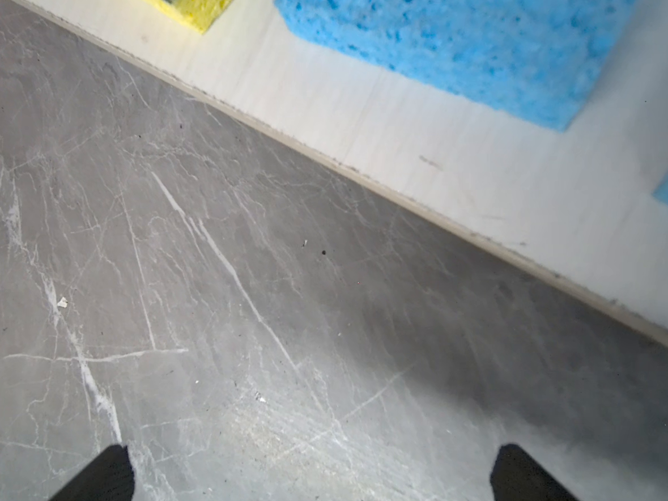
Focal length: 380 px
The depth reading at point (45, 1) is 0.14 meters.
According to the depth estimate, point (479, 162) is 0.09 meters from the camera.
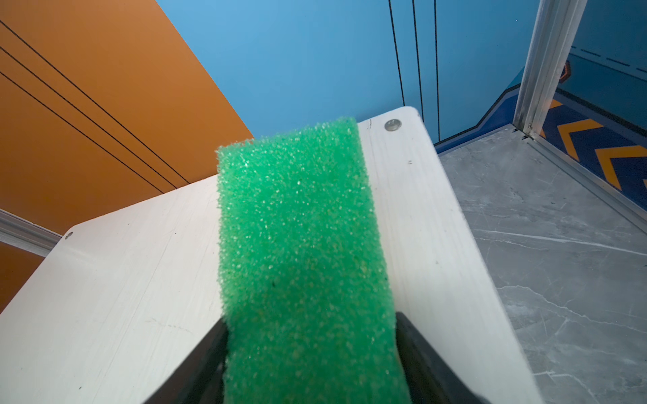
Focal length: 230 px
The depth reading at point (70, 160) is 0.47 meters.
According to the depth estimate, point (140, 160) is 0.49 meters from the camera.
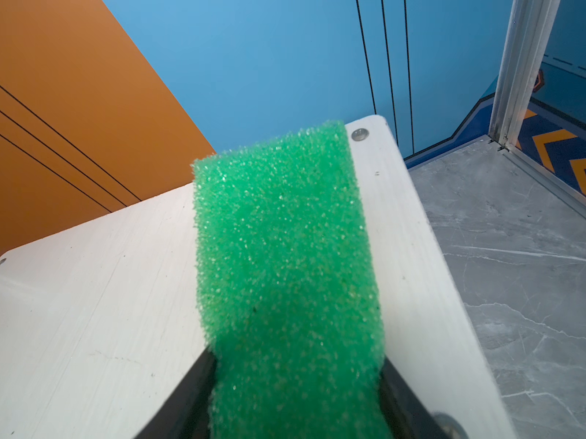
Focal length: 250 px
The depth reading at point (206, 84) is 0.41 meters.
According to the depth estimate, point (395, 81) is 0.46 meters from the camera.
